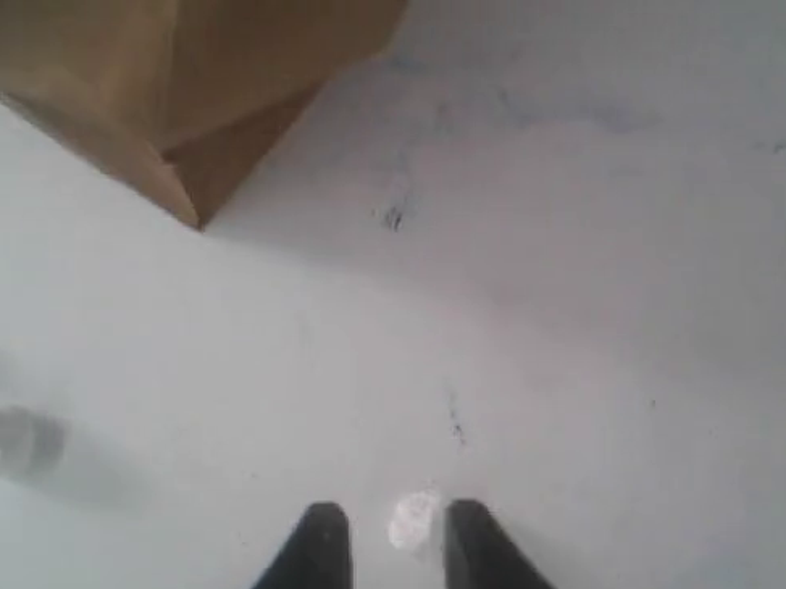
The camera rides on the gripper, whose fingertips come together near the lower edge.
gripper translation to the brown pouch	left: 1.9 inches; up: 2.6 inches; forward: 3.8 inches
